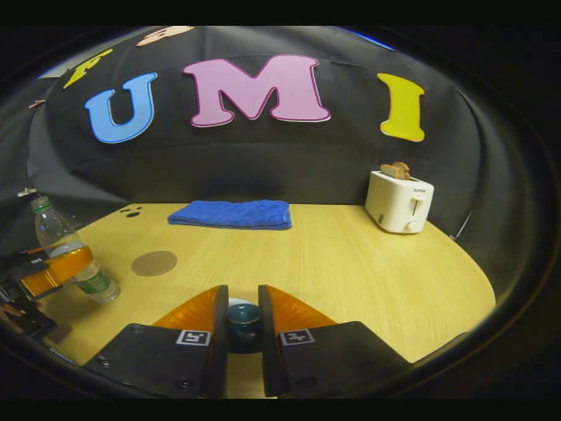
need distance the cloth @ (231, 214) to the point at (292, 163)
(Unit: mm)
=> approximately 237 mm
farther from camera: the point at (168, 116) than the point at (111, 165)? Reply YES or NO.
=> NO
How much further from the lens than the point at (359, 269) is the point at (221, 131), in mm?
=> approximately 135 mm
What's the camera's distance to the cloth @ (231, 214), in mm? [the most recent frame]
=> approximately 500 mm
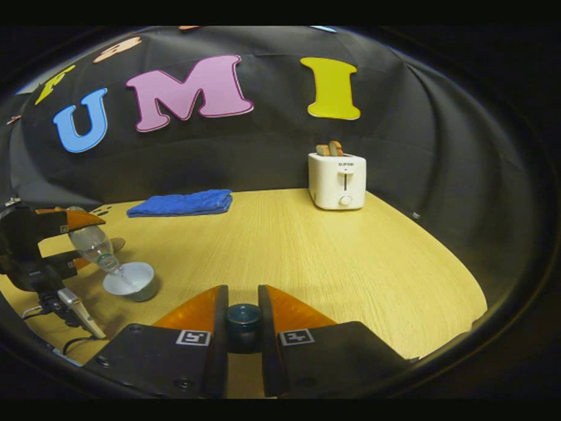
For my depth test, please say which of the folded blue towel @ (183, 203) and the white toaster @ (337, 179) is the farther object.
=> the folded blue towel
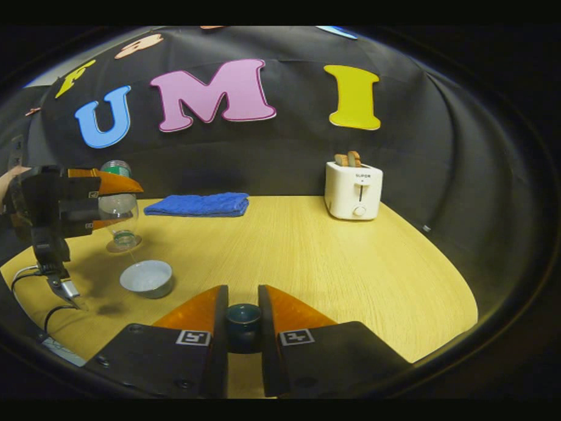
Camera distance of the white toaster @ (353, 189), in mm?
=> approximately 422 mm
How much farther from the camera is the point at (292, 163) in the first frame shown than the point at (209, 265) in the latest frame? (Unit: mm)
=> 232 mm
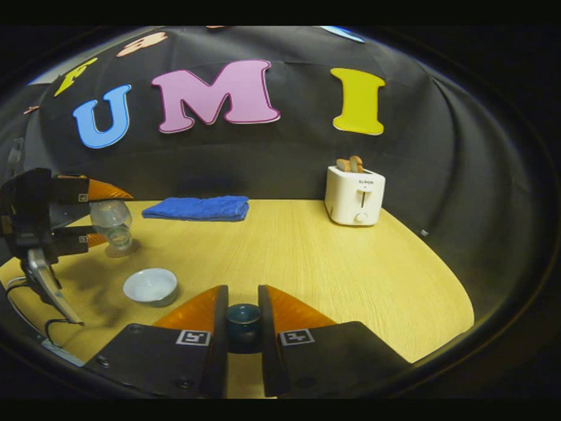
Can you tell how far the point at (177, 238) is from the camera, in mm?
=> approximately 378 mm
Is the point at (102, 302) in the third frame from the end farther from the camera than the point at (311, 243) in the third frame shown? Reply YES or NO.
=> NO
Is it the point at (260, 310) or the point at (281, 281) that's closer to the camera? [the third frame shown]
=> the point at (260, 310)
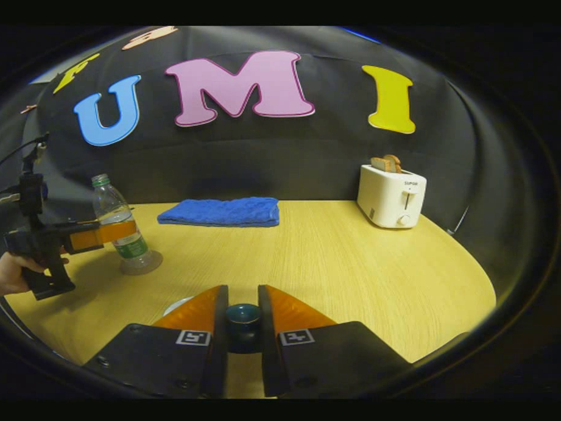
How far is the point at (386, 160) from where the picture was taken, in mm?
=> approximately 425 mm
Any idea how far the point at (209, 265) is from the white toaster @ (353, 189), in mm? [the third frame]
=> approximately 370 mm
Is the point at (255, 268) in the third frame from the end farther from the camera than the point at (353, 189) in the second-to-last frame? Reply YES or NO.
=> NO
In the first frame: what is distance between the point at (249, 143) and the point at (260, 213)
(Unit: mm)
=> approximately 224 mm
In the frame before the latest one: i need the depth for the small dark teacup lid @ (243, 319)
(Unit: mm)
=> approximately 89 mm
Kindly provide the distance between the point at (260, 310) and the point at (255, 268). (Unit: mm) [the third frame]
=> approximately 187 mm
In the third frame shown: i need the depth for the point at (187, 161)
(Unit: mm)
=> approximately 540 mm
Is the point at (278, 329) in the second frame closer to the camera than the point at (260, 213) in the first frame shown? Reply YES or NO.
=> YES
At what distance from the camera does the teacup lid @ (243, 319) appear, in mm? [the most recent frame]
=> approximately 90 mm
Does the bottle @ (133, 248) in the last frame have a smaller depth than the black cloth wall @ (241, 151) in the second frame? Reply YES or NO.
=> YES
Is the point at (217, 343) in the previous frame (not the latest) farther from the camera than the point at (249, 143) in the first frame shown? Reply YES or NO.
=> NO
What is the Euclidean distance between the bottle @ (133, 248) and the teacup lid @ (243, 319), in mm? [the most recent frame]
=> approximately 275 mm
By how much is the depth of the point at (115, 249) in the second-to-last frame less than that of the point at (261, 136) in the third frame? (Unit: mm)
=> 213 mm
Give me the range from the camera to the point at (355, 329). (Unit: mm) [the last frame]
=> approximately 66 mm
